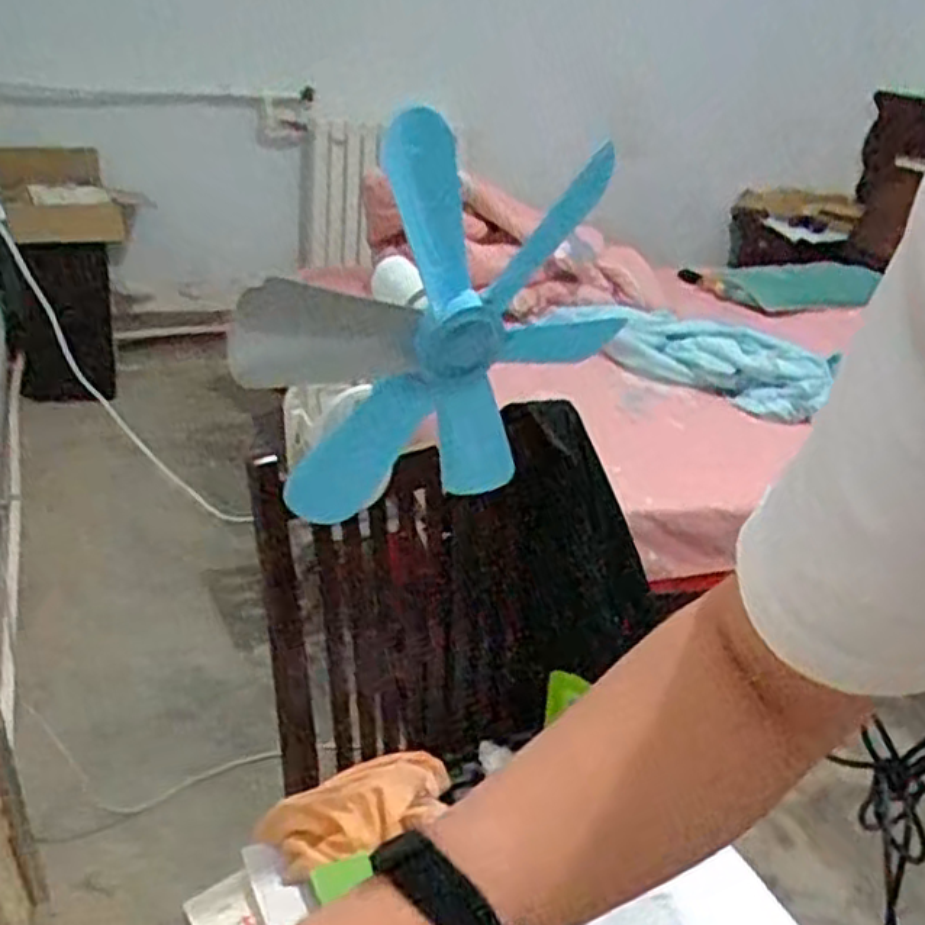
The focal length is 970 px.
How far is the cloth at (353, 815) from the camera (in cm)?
113.6
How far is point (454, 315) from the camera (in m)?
0.800
